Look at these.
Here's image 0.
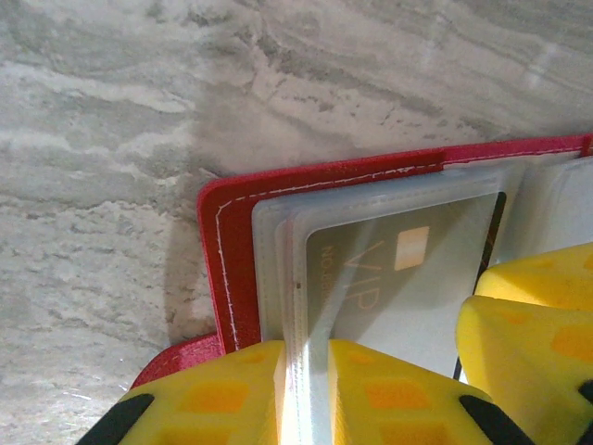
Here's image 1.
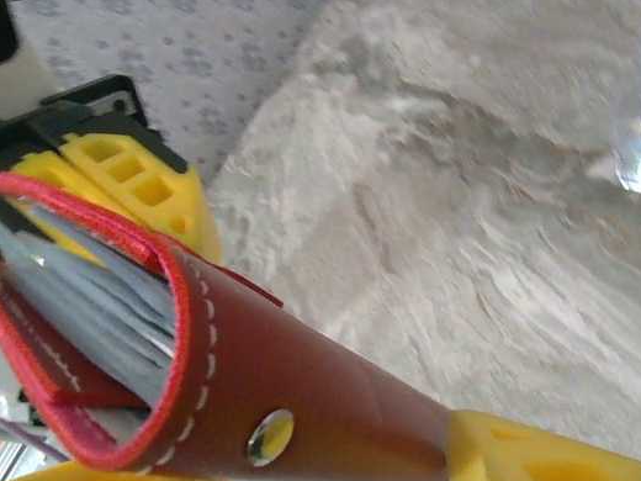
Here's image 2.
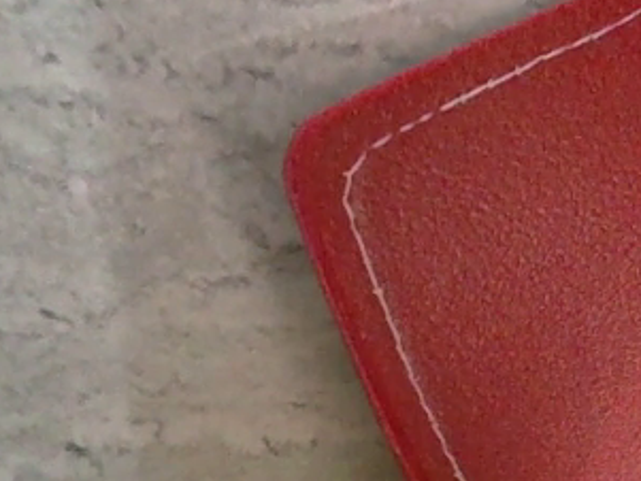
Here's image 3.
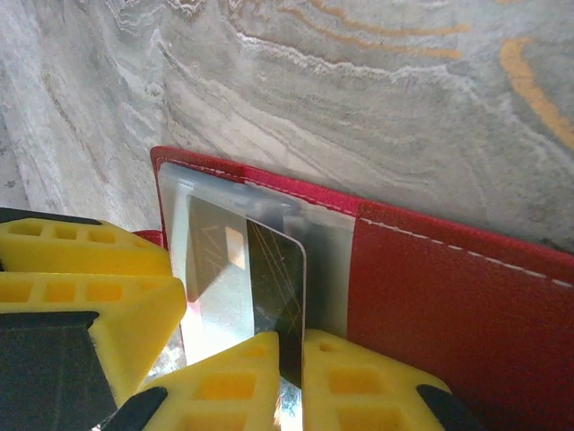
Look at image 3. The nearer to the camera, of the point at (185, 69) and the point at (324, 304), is the point at (324, 304).
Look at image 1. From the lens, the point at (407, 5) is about 55.0 cm away.
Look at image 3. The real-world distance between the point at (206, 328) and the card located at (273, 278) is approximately 5.6 cm.
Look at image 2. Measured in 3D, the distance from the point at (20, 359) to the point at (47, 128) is 2.0 cm.
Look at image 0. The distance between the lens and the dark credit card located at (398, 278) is 9.2 cm.
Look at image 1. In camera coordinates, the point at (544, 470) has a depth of 6.9 cm.
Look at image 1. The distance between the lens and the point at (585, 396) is 24.6 cm.
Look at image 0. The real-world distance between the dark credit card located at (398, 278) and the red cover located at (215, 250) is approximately 4.6 cm.
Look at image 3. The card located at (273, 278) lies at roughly 8.9 cm from the camera.
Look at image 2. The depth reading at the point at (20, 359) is 7.5 cm.
